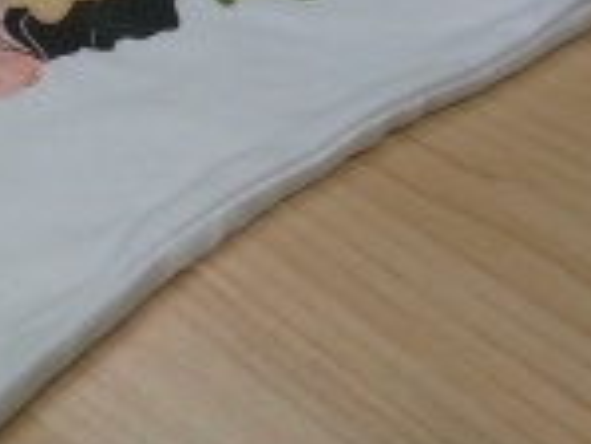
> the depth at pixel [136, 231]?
About 173 mm.
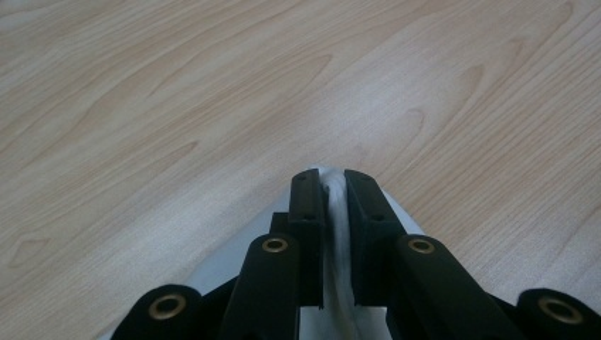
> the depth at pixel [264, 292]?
About 56 mm.
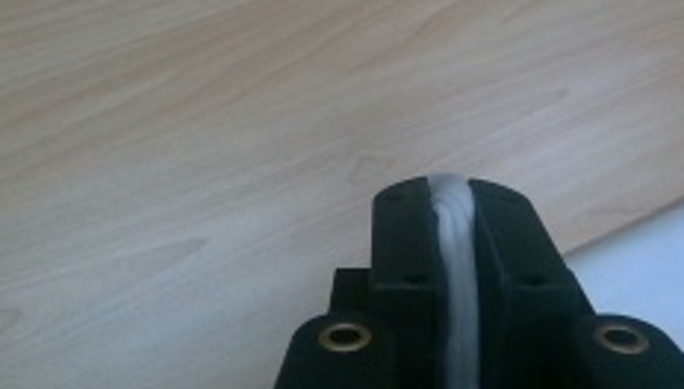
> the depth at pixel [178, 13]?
About 309 mm.
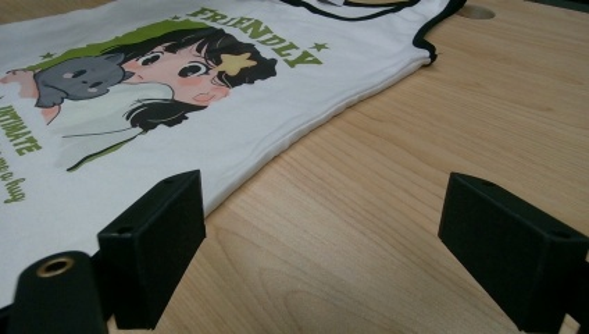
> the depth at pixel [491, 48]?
About 286 mm.
